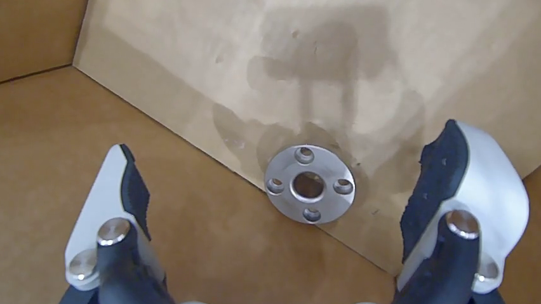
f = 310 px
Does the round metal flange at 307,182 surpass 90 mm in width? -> No.
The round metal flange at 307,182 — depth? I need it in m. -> Approximately 0.198 m.
